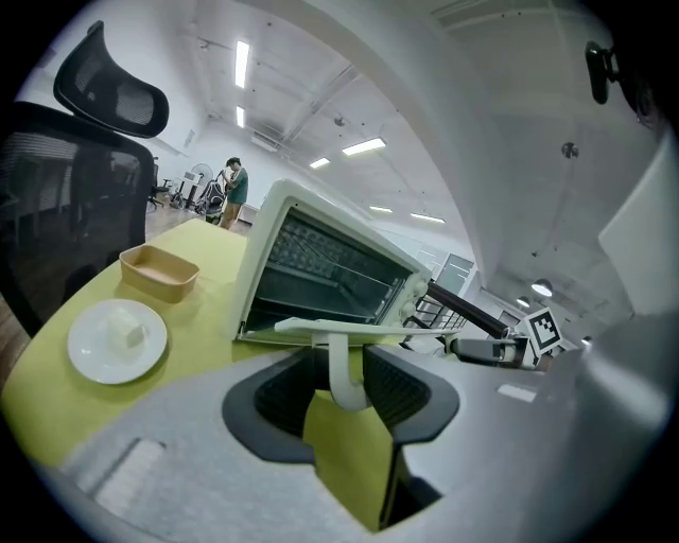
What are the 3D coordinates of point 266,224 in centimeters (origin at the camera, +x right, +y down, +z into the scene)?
(-8.8, -5.5, 18.3)

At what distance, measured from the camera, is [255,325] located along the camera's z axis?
0.856 feet

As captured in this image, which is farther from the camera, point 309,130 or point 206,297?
point 309,130

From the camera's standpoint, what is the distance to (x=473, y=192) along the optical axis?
59.01 inches

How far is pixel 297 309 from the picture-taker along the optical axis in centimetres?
31.3

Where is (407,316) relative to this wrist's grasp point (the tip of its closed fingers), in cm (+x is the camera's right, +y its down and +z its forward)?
(17.7, 7.3, 28.8)

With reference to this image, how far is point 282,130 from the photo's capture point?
12.540 ft

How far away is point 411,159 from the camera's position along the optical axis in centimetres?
296.8

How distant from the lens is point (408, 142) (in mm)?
2564

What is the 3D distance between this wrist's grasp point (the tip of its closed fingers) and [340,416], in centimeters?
19.1

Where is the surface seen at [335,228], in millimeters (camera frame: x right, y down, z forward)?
(-4, -62, 238)

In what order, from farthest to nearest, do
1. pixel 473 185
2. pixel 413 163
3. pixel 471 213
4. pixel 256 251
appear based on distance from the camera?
pixel 413 163, pixel 471 213, pixel 473 185, pixel 256 251

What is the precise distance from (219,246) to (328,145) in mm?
4780

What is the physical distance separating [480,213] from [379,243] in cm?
259.6

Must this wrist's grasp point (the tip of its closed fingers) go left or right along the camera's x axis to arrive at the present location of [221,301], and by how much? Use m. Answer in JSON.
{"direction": "left", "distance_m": 0.270}

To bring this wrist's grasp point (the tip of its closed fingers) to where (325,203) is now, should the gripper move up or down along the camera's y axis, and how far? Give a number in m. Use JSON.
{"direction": "up", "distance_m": 0.142}

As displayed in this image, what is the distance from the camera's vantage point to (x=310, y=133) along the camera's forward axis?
11.804ft

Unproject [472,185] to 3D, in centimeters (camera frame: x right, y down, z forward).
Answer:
(155.6, -97.9, 140.6)

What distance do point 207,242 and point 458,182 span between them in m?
2.319

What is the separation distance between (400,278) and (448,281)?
17.552ft

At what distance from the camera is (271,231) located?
19.0 centimetres

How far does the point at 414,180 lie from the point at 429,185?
395 mm

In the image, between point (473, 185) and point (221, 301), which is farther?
point (473, 185)

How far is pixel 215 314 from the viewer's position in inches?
10.50

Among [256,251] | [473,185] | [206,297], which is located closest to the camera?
[256,251]

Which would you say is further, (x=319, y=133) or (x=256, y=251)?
(x=319, y=133)

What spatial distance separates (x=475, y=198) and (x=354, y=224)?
7.689 feet
